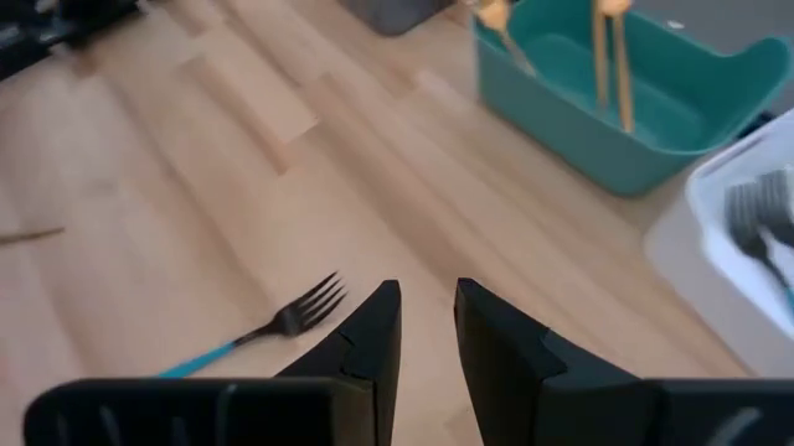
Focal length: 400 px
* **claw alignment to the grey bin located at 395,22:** Left 0.01 m, up 0.11 m
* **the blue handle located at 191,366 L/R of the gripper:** Left
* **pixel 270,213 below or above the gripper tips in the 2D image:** Above
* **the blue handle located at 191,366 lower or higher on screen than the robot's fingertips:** Lower
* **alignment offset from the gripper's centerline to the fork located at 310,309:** Left 0.07 m, down 0.11 m
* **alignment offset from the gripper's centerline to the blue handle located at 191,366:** Left 0.16 m, down 0.14 m
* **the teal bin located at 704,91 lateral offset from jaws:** Right 0.25 m
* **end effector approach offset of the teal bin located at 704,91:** 0.25 m
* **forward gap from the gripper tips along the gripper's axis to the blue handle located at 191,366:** 0.14 m
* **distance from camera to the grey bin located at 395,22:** 0.43 m
